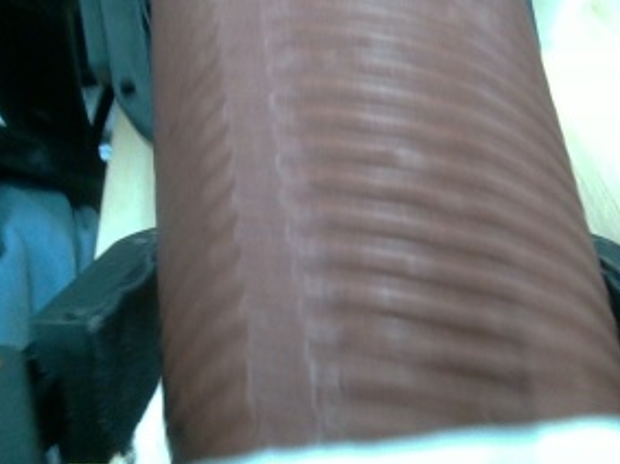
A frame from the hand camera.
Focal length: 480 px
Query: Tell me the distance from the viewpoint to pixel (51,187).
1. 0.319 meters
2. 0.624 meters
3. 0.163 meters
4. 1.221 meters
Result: 1.
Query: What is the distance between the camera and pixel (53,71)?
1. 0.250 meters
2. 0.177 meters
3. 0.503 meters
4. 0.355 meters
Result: 4.
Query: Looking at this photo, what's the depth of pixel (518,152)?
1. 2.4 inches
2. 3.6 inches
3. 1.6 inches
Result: 1.
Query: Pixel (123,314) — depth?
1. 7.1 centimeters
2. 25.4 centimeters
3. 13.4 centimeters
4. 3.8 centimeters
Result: 1.
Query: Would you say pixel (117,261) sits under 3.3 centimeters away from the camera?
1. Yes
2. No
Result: 2.
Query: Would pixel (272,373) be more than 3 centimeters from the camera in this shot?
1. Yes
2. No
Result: 1.
